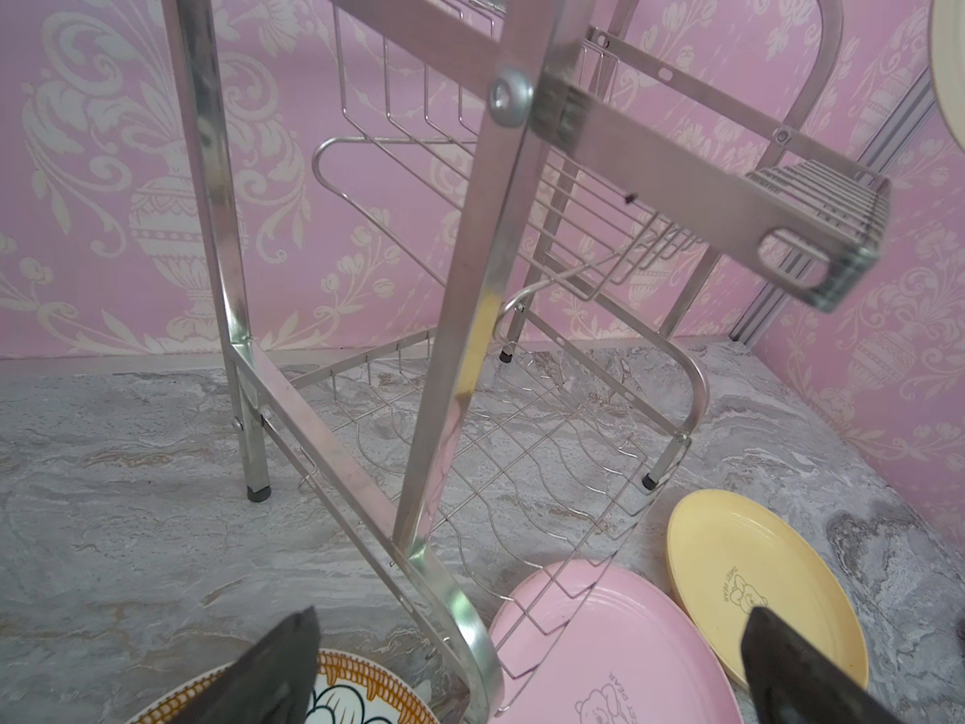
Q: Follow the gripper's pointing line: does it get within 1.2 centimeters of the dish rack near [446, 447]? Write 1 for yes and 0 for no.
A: 0
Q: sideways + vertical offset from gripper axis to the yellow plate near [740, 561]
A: Shift 22.3 centimeters right and 27.3 centimeters down.
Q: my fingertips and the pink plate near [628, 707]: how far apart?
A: That's about 30.0 centimeters.
